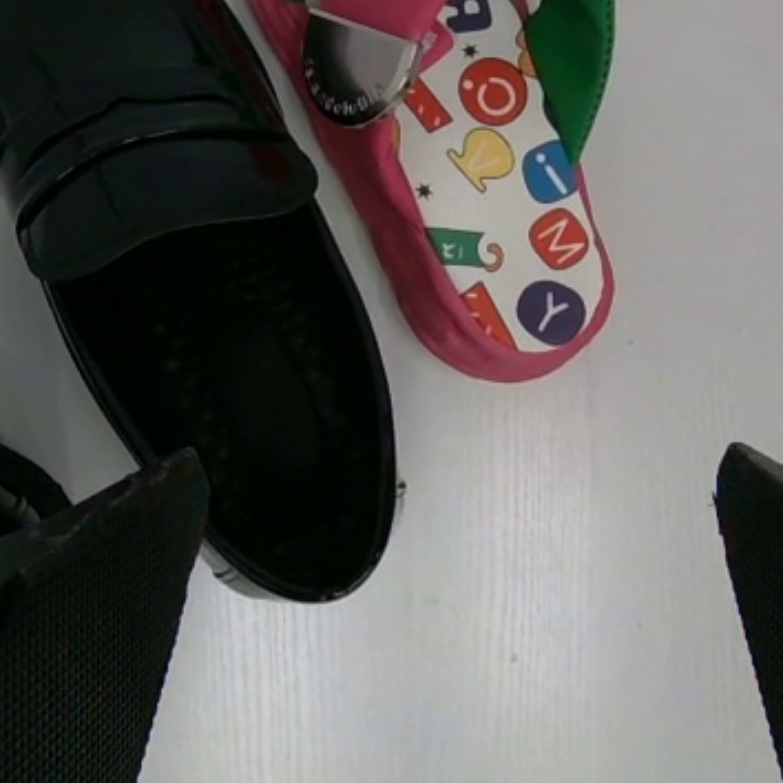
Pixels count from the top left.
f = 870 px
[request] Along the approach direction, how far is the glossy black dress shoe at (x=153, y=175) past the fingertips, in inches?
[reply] Roughly 4.3 inches.
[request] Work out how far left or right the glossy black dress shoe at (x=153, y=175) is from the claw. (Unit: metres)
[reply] 0.084 metres left, more or less.
